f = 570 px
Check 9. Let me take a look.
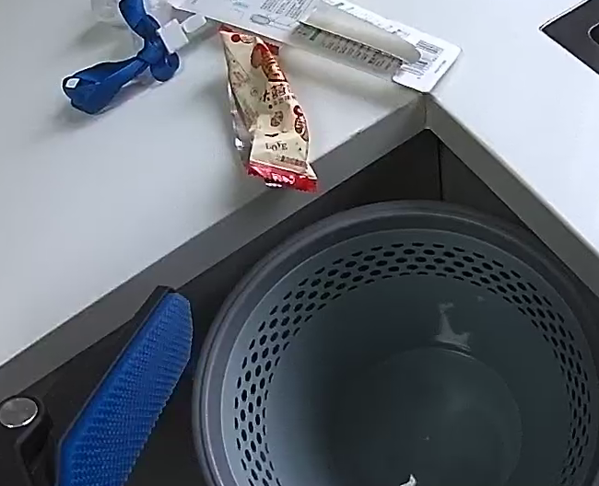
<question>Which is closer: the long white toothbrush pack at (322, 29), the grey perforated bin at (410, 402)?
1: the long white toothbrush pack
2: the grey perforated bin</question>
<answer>1</answer>
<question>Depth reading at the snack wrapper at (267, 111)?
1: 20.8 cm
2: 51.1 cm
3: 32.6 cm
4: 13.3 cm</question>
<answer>3</answer>
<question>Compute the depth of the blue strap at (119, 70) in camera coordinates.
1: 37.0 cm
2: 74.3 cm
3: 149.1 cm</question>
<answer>1</answer>
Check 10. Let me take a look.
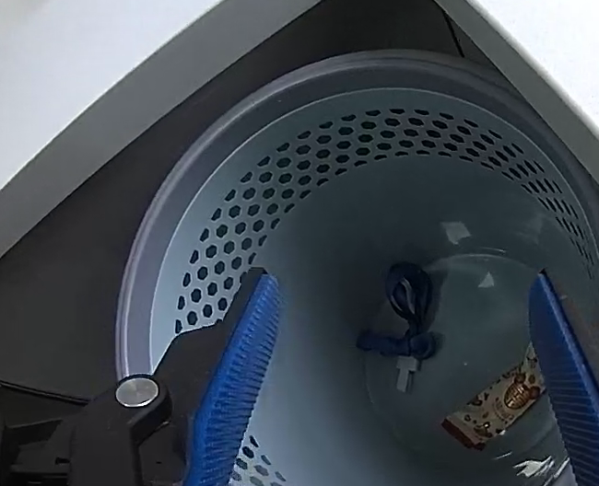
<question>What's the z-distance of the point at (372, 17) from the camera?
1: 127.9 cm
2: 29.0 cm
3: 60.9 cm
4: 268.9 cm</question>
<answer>2</answer>
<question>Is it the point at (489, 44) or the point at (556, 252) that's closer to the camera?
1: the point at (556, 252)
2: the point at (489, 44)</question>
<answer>2</answer>
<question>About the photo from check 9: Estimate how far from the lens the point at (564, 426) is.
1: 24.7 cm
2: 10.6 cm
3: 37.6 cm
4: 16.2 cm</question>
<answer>3</answer>
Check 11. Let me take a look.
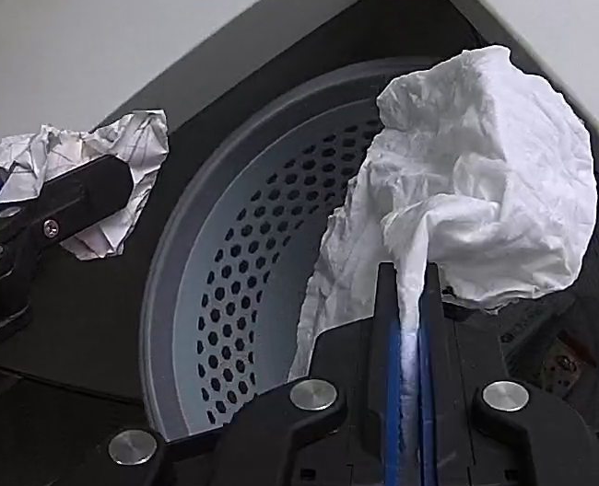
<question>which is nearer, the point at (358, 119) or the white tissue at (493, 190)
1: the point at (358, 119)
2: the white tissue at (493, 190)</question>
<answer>2</answer>
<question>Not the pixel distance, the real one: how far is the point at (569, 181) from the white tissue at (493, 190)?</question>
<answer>2.3 cm.</answer>
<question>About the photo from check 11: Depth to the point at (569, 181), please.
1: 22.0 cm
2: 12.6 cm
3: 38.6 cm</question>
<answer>2</answer>
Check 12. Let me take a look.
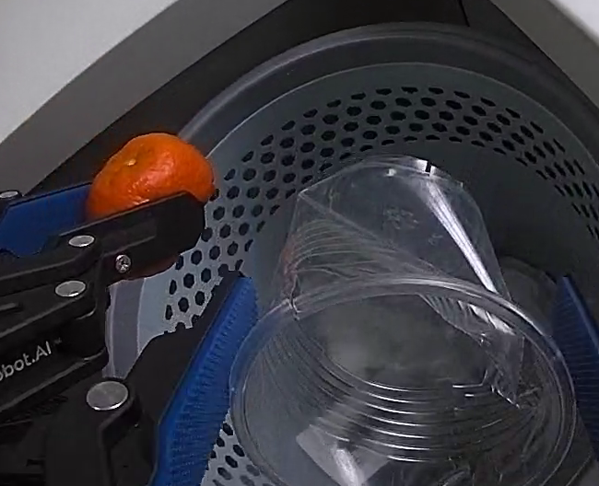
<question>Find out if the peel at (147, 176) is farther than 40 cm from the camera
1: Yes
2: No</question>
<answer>2</answer>
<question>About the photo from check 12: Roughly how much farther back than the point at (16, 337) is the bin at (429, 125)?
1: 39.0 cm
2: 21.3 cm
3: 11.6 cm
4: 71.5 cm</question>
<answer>2</answer>
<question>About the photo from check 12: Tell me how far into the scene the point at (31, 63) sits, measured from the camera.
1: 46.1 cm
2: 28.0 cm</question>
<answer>2</answer>
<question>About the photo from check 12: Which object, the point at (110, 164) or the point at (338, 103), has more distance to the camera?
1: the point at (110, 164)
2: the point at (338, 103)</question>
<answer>2</answer>
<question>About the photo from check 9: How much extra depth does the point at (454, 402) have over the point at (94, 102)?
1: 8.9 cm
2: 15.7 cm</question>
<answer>2</answer>
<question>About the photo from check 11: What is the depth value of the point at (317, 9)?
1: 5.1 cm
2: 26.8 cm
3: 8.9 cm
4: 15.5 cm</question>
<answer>2</answer>
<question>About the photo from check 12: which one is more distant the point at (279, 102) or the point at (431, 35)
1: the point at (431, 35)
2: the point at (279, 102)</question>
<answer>2</answer>
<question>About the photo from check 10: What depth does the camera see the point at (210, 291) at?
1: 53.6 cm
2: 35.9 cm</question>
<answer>2</answer>
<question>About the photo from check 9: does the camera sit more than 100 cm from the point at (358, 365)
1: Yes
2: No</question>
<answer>2</answer>
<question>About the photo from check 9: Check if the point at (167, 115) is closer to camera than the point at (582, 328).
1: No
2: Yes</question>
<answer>1</answer>
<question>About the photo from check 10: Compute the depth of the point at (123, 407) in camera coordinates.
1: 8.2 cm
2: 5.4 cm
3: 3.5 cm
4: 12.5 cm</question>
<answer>1</answer>
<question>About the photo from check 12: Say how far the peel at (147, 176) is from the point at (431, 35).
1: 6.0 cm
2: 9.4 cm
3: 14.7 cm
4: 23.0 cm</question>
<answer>3</answer>
